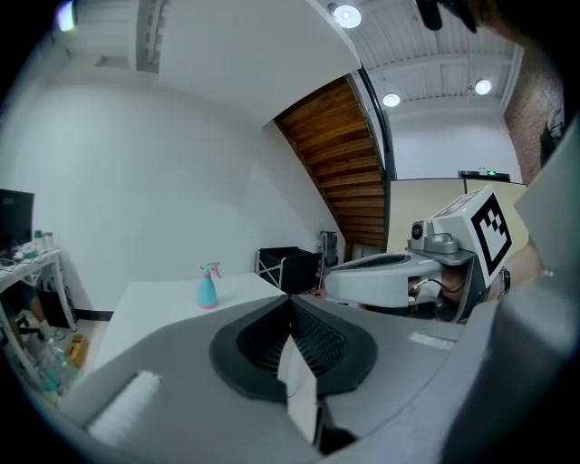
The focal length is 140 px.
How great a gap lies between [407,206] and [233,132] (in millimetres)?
2120

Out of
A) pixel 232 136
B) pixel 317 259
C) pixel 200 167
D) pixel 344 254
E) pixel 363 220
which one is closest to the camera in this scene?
pixel 200 167

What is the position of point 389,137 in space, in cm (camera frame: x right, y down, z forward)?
(147.9, -139.2, 153.7)

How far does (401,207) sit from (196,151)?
7.310ft

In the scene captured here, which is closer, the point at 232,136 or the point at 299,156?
the point at 232,136

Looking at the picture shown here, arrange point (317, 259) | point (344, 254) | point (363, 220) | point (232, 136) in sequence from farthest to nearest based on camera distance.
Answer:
point (344, 254)
point (363, 220)
point (317, 259)
point (232, 136)

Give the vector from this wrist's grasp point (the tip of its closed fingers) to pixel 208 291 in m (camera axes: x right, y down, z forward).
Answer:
(-0.328, 0.189, 0.354)

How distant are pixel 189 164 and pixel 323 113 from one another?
1.625m

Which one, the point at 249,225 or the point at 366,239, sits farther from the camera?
the point at 366,239

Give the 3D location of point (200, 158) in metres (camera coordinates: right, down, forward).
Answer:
(-0.894, -0.720, 1.125)

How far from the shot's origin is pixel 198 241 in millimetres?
1208

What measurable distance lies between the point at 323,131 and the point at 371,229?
2163 millimetres

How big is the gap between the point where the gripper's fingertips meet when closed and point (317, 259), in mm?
1770

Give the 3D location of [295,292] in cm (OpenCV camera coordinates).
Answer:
(6.9, 76.4, 158.3)

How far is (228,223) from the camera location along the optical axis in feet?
4.666

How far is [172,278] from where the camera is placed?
3.432 feet

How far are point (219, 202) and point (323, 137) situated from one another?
5.139 feet

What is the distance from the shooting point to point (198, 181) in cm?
115.5

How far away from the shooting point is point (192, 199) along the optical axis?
1138 millimetres

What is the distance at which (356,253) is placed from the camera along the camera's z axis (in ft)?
12.263

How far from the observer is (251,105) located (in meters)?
1.197

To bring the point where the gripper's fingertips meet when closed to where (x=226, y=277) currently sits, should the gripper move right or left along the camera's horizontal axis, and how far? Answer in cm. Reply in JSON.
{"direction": "left", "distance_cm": 42.1}

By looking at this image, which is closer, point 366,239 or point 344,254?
point 366,239

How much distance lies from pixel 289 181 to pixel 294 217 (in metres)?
0.552

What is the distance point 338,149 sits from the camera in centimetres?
168.5

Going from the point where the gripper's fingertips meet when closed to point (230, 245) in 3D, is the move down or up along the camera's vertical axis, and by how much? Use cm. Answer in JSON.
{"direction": "down", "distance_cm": 11.6}

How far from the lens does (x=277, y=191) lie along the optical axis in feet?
6.062
